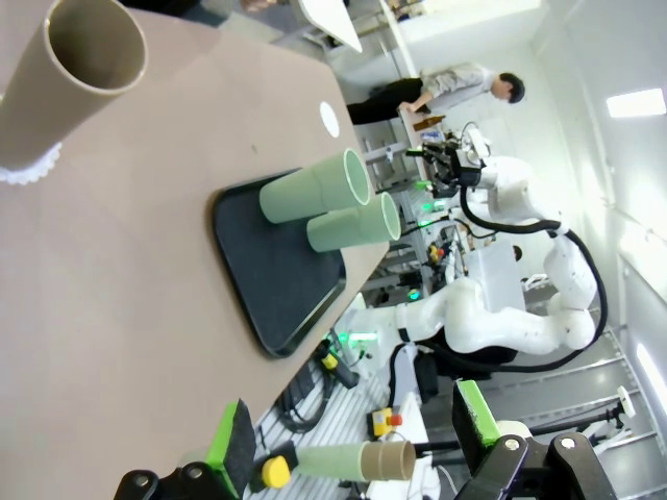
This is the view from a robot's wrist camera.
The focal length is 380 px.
The 3D distance between the point at (341, 483) and the point at (619, 105) comes to 3.52 m.
Between the point at (341, 483) and the point at (630, 126), the one that lies farther from the camera is the point at (630, 126).
Of the point at (610, 328) and the point at (619, 105), the one sitting further away is the point at (610, 328).
In the real scene, the point at (610, 328) and the point at (647, 352) are separated by 0.84 m, point to point.
